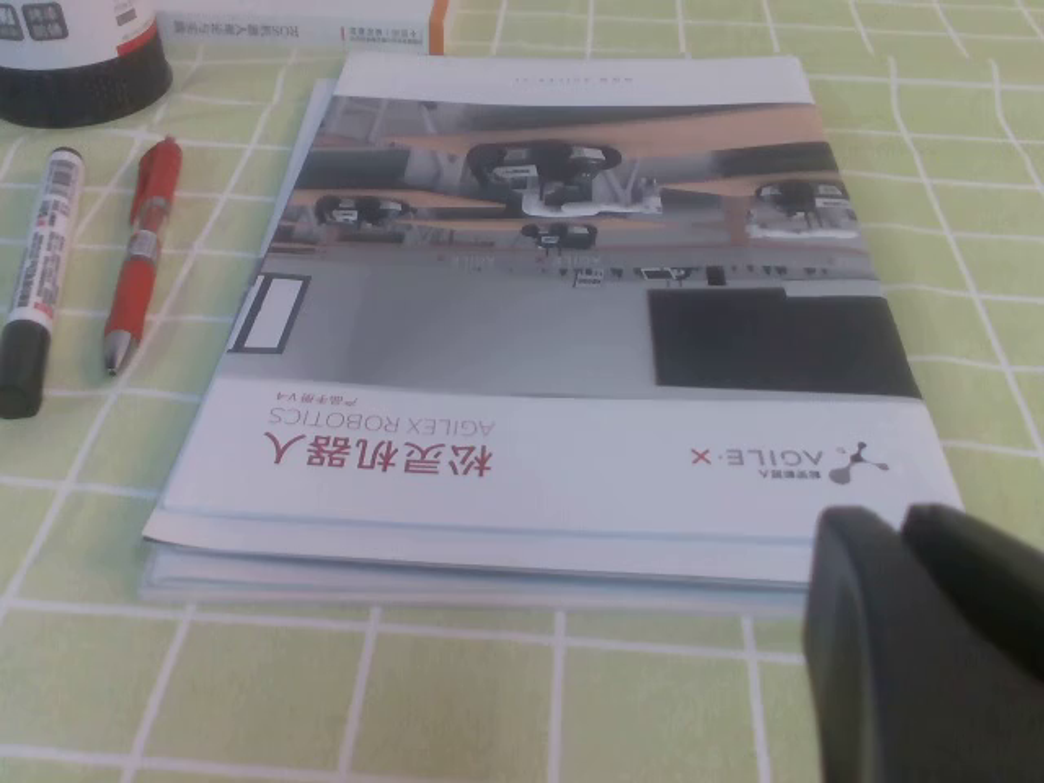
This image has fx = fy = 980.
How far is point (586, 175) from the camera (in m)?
0.389
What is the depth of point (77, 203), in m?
0.374
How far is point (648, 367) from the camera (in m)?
0.306
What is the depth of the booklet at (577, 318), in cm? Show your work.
Actual span ≈ 21.0 cm
Endpoints: (239, 317), (893, 320)
Span in pixels = √((893 − 239)² + (320 − 317)²) = 654 px
Distance from the camera = focal length × actual span ÷ span in pixels = 980 × 21.0 ÷ 654 = 31.5 cm
